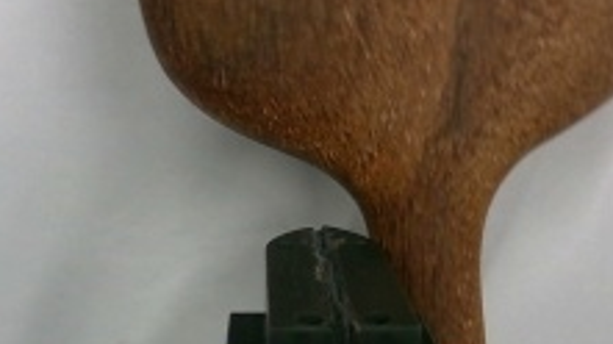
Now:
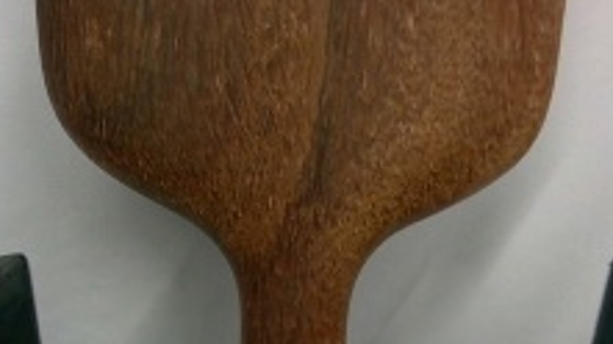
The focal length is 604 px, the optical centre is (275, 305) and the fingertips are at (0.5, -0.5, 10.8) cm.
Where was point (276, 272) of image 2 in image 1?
[415, 210]
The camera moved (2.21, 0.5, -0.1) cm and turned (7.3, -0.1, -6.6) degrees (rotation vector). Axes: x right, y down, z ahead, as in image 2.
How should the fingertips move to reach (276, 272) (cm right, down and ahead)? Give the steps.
Match in image 1: (415, 210)
Lens distortion: small
Without the rotation = (415, 210) rotated by (-7.3, 0.1, 6.6) degrees = (420, 304)
Disparity in x = 420 − 276 = 144 px
Pixels from centre = 420 − 275 = 145 px
Depth = (focal length × move right − pixels from centre × move ahead) ÷ disparity = (604 × 2.21 − 145 × (-0.1)) ÷ 144 = (1334.84 − (-14.5)) ÷ 144 = 1349.34 ÷ 144 = 9.4 cm
Right of the camera = (x − centre x) × depth ÷ focal length = (276 − 275) × 9.4 ÷ 604 = 0.0 cm
Down from the camera = (y − centre y) × depth ÷ focal length = (272 − 305) × 9.4 ÷ 604 = -0.5 cm
Offset = (right, down, depth) − fingertips = (0.0, -0.5, 9.4) − (0.5, -0.5, 10.8) = (-0.5, 0.0, -1.4) cm
Would closing now pinch that exact spot? yes
